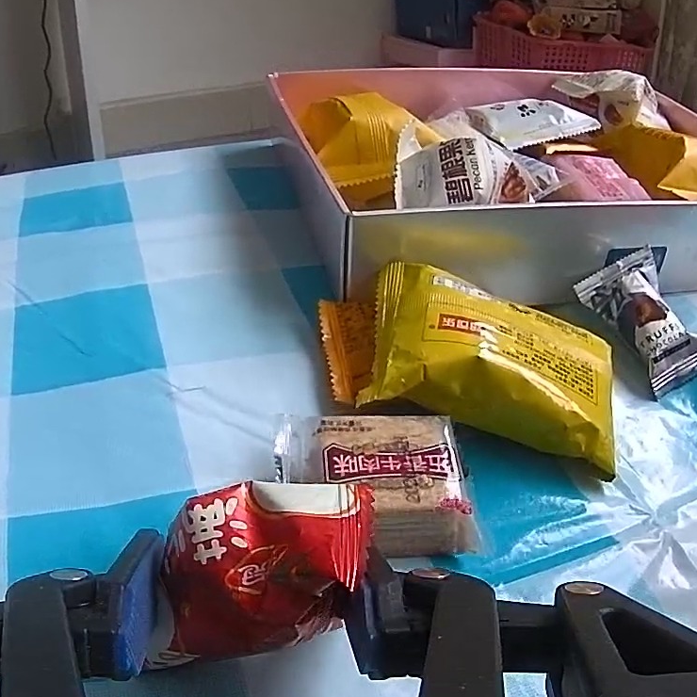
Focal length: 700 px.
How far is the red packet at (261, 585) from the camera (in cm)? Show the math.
Physical size ≈ 3.1 cm
Opposite edges: (260, 652), (264, 483)
Apparent size = √((264 - 260)² + (652 - 483)²) = 169 px
Distance = focal length × physical size / apparent size = 700 × 3.1 / 169 = 12.8 cm
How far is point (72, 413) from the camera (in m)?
0.223
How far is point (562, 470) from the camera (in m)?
0.199
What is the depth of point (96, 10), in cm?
107.5
